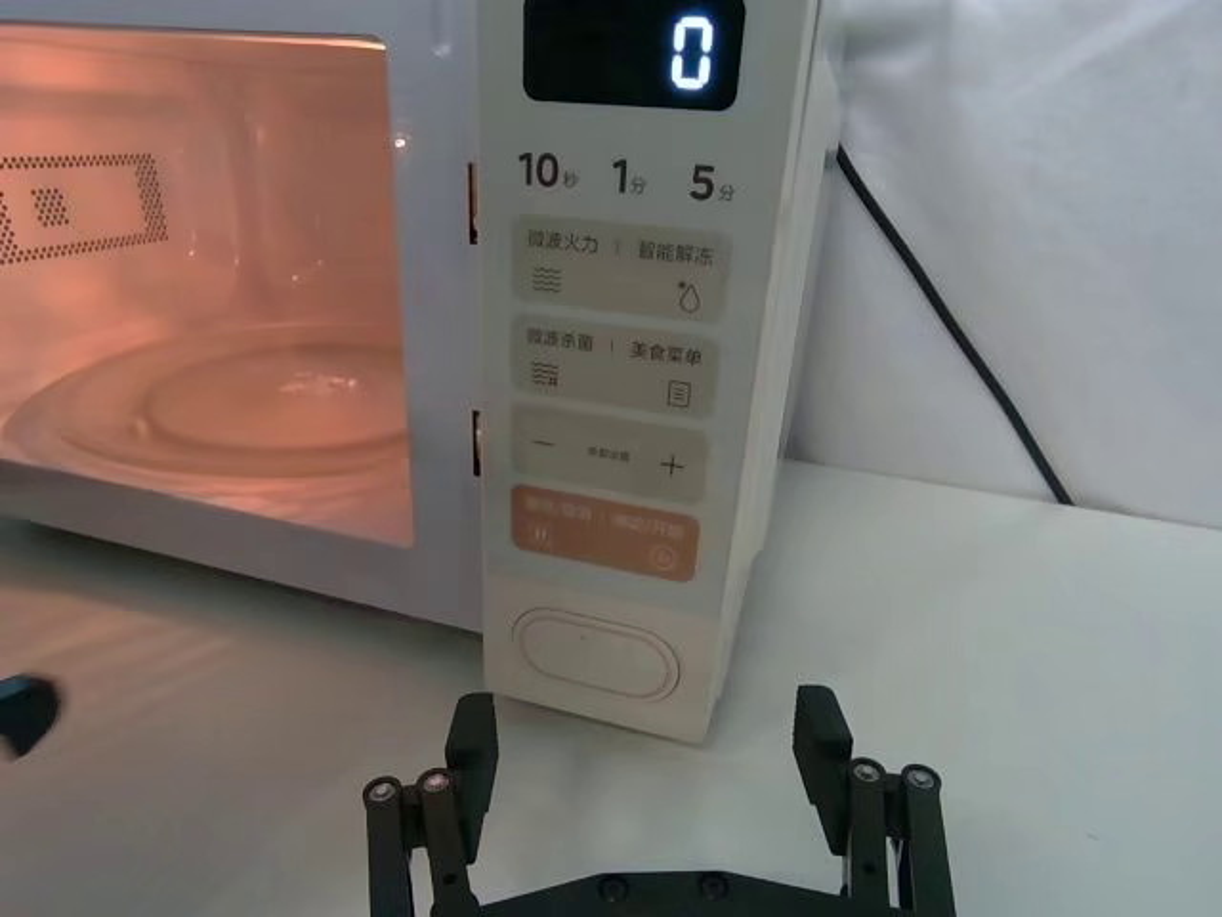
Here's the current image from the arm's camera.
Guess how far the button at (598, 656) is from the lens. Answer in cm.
~25.1 centimetres

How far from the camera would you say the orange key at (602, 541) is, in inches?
~9.1 inches

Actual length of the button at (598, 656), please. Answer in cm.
~5.7 centimetres

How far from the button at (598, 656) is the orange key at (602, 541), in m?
~0.044 metres

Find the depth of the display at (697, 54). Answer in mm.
~173 millimetres

